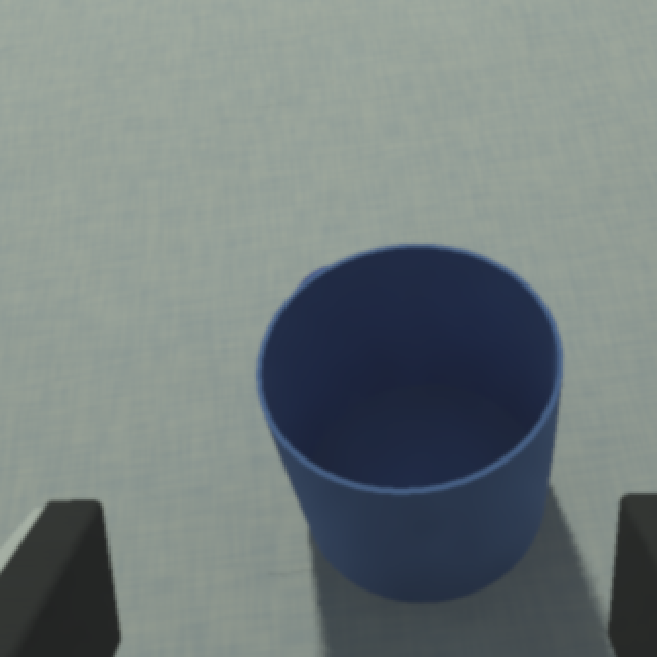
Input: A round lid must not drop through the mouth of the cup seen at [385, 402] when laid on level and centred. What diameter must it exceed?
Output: 8.3 centimetres
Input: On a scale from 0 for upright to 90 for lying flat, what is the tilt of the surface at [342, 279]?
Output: 0 degrees
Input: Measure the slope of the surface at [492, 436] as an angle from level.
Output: 0 degrees
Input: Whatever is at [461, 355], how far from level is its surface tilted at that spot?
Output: 89 degrees
